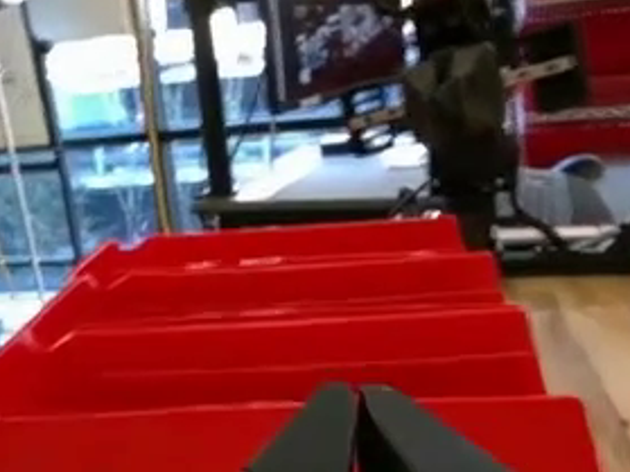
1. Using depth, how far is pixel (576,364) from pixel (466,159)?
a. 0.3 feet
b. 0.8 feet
b
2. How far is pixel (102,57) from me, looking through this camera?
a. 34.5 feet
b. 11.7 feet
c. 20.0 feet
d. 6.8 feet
b
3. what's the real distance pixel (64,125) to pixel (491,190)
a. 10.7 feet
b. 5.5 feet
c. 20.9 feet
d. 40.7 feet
a
